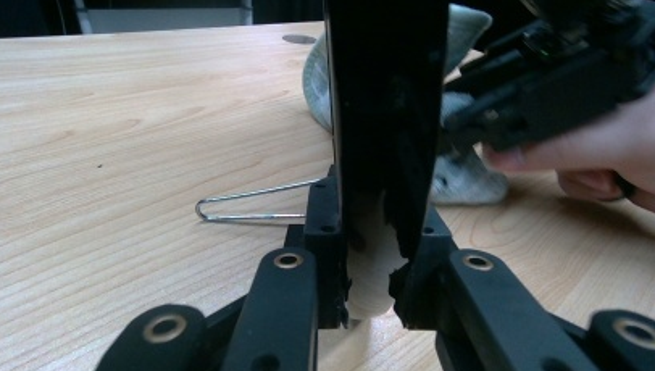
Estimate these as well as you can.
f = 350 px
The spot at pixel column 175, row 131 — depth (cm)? 25.3
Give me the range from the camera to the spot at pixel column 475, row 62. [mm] 214
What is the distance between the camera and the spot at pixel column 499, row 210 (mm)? 219
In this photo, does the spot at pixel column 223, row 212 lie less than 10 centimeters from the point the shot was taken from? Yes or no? no
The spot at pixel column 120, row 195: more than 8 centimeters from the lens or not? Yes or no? yes
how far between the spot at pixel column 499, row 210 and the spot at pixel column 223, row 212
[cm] 16.7
